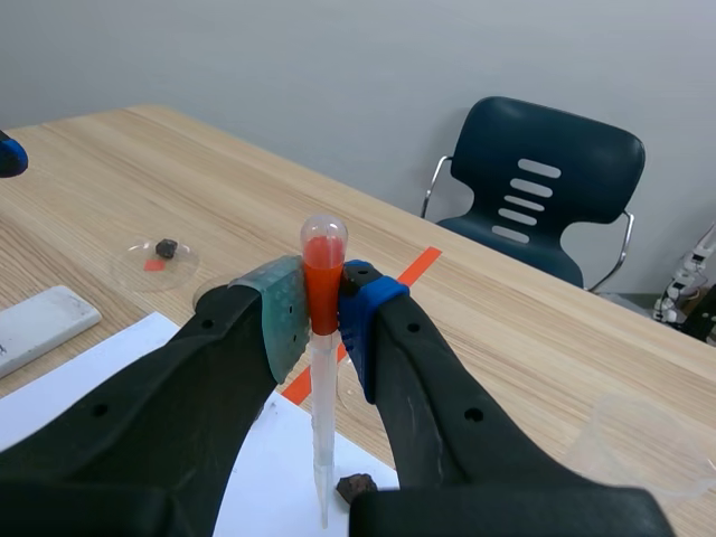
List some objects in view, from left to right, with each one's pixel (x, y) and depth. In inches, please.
clear petri dish: [139, 267]; 19.1 in
dark brown rock: [166, 248]; 19.9 in
white paper sheet: [270, 490]; 12.6 in
clear petri dish: [350, 393]; 15.8 in
dark brown rock: [351, 487]; 12.4 in
dark blue chair: [533, 172]; 45.6 in
clear plastic cup: [625, 441]; 12.9 in

